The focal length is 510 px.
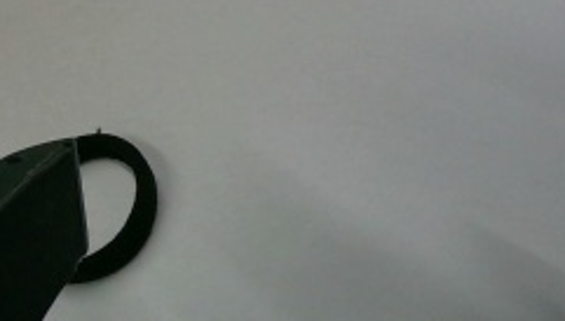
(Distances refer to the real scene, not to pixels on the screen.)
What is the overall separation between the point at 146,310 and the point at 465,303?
0.257 ft

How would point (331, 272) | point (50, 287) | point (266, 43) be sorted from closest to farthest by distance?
point (50, 287)
point (331, 272)
point (266, 43)

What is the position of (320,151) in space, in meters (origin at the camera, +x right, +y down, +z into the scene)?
(0.011, -0.003, 0.148)

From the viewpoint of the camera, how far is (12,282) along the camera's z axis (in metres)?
0.07

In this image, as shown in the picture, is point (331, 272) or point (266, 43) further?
point (266, 43)

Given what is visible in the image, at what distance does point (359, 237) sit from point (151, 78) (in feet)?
0.31

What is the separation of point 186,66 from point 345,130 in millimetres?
64

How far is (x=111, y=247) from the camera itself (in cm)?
14.3

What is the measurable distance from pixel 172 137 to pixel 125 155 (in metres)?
0.01

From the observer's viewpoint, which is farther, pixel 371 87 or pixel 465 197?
pixel 371 87

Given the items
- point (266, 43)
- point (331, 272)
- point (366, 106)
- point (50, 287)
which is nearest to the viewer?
point (50, 287)

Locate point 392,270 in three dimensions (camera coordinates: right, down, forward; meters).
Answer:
(0.027, 0.027, 0.126)

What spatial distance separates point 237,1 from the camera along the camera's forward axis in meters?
0.19

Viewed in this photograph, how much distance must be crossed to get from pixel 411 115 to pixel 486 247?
4.3cm

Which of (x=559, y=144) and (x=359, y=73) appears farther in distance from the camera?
(x=359, y=73)

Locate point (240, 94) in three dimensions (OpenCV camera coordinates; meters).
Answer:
(-0.014, -0.022, 0.166)

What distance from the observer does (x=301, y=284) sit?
0.13 meters

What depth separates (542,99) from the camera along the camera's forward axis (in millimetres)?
142

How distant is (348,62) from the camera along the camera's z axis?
0.538 ft

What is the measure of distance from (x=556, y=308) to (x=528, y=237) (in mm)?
17

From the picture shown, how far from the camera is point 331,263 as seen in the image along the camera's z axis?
13.0 centimetres

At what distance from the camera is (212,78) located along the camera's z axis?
0.565 feet

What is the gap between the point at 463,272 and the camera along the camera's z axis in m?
0.12
